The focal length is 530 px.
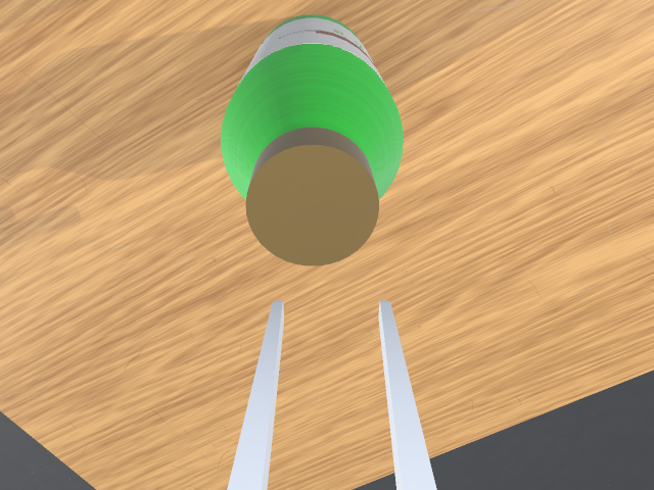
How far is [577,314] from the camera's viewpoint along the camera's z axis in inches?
12.44

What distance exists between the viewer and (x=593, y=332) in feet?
1.058

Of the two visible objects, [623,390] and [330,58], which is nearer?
[330,58]

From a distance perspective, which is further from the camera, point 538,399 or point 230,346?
point 538,399

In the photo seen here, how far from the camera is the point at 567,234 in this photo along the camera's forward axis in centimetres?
29.0

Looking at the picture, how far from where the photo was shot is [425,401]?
0.347 metres

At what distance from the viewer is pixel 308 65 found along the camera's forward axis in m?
0.142

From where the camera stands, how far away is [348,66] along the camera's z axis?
145mm

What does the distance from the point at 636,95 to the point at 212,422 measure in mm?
307

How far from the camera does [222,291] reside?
0.302 meters

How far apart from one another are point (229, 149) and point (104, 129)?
0.134 metres

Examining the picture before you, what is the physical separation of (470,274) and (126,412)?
23.4cm

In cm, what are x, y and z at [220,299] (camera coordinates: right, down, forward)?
(-6.1, 3.1, 30.5)

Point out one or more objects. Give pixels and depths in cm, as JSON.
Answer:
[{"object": "bottle", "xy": [312, 162], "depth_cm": 11.5}]

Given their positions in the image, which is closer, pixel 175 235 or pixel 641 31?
pixel 641 31

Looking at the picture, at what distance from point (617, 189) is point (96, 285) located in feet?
0.935

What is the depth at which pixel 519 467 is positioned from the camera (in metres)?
1.790

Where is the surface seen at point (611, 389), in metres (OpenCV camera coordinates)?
(0.869, 0.441, 1.631)
